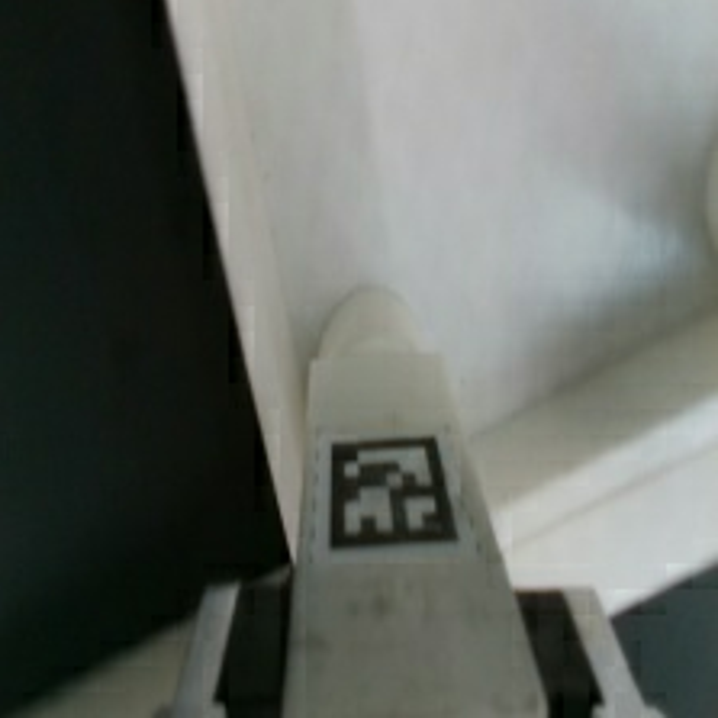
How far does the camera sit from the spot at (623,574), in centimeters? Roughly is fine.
around 13 centimeters
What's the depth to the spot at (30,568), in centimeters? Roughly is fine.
around 16 centimeters
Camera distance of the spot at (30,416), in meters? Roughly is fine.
around 0.15 meters
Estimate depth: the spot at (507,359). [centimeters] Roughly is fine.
around 15 centimeters
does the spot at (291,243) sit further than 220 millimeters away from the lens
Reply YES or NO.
NO
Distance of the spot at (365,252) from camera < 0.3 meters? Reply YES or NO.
YES
